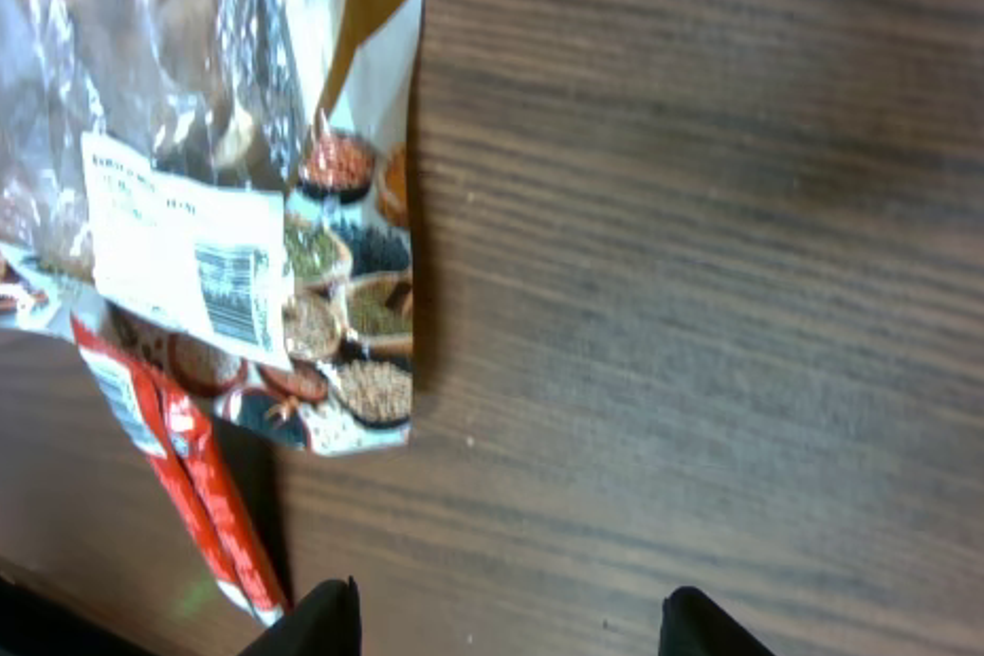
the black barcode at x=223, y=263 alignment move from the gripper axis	Left 5.7 centimetres and up 3.4 centimetres.
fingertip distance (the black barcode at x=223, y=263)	8.8 centimetres.
